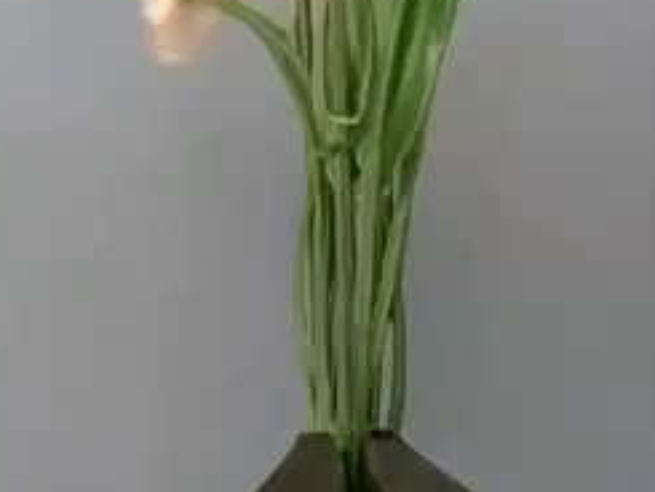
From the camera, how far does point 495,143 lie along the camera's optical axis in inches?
10.11

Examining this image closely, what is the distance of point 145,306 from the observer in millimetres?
252

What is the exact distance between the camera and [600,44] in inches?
10.57

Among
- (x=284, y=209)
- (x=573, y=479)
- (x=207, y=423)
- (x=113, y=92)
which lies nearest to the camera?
(x=573, y=479)

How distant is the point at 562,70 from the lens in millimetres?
266

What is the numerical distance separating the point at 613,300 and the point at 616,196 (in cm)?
3.2

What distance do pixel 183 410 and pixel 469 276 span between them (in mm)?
85

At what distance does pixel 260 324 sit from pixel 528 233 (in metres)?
0.08

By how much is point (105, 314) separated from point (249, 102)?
3.38 inches

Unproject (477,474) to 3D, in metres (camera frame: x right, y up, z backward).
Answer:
(0.035, -0.054, -0.204)

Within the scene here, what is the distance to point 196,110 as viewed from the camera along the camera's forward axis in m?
0.29

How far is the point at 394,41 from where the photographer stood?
0.429 ft

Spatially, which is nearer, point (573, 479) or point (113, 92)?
point (573, 479)

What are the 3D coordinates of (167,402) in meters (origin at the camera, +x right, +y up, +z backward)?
(-0.044, -0.043, -0.233)

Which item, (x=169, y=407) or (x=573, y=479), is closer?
(x=573, y=479)

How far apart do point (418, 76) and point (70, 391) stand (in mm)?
155

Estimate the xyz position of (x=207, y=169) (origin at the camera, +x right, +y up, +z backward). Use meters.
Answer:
(-0.039, 0.024, -0.277)

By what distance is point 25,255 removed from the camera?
0.28 meters

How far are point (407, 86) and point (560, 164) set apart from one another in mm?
128

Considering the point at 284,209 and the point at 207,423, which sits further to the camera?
the point at 284,209

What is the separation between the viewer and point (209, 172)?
0.906 ft

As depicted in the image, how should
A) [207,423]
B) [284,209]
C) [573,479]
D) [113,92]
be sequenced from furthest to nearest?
1. [113,92]
2. [284,209]
3. [207,423]
4. [573,479]

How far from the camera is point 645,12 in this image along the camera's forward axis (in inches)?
10.70
